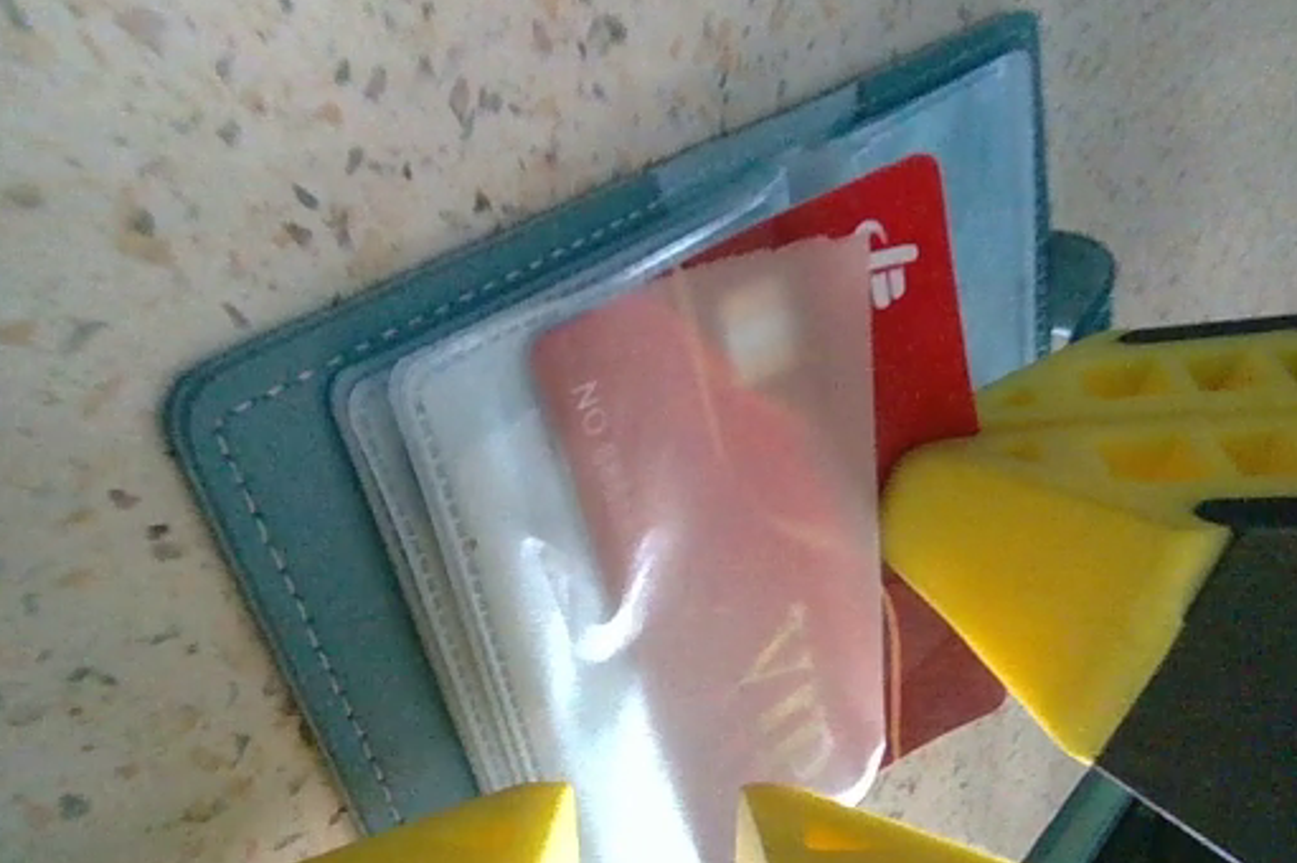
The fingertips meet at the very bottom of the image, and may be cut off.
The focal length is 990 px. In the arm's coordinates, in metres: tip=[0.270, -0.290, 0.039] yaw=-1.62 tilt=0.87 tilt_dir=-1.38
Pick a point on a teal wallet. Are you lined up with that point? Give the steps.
Teal wallet: at (283, 501)
Where the gripper would land if lowered vertically: (536, 767)
Error right in the picture: about -0.020 m
Error up in the picture: about 0.032 m
Picture right, in the arm's axes = (cos(yaw), sin(yaw)) = (cos(-1.62), sin(-1.62)) = (-0.049, -0.999)
Picture up, in the arm's axes = (-sin(yaw), cos(yaw)) = (0.999, -0.049)
Move = error right * picture right + error up * picture up = -0.020 * (-0.049, -0.999) + 0.032 * (0.999, -0.049) = (0.033, 0.018) m
New position = tip + move = (0.270, -0.290) + (0.033, 0.018) = (0.303, -0.272) m
Length of the move = sqrt(0.033^2 + 0.018^2) = 0.038 m
Lined up (within 0.02 m)? 0.038 >= 0.02, so no
